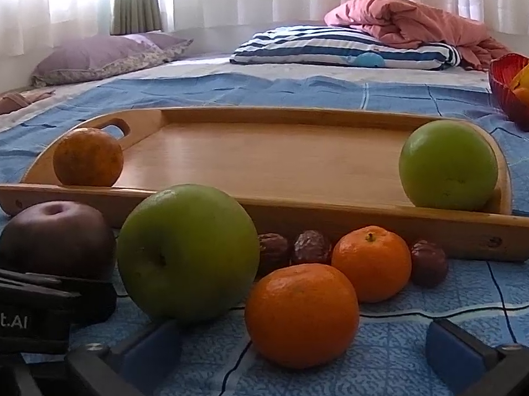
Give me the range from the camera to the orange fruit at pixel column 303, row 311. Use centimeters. ~13.4 cm.
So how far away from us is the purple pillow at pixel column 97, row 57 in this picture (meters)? ~1.250 m.
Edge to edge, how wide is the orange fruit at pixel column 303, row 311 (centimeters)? ~3.9 cm.
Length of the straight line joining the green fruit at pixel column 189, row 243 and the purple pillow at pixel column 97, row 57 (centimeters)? ~142.7 cm.
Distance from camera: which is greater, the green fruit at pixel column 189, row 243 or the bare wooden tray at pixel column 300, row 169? The bare wooden tray.
